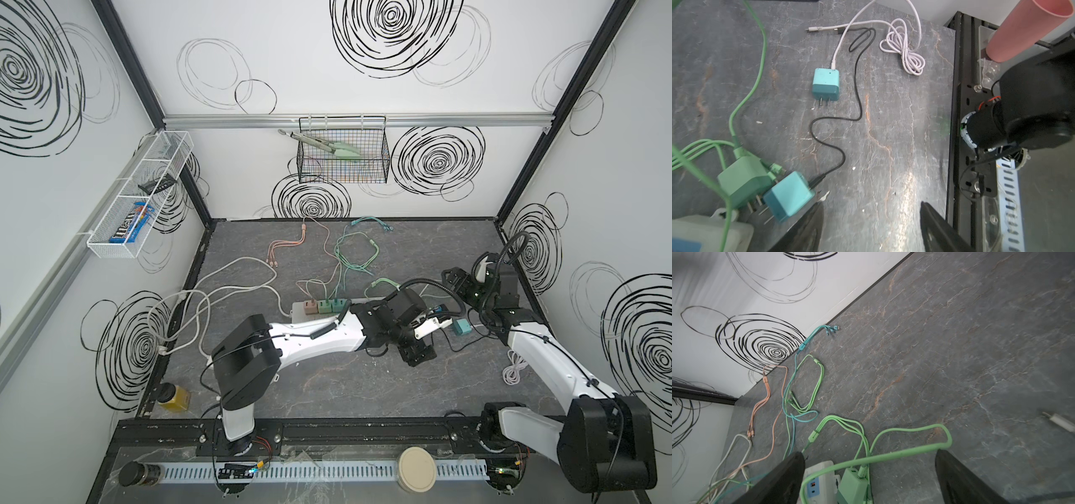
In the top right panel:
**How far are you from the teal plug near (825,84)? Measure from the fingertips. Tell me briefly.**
About 192mm straight-line.

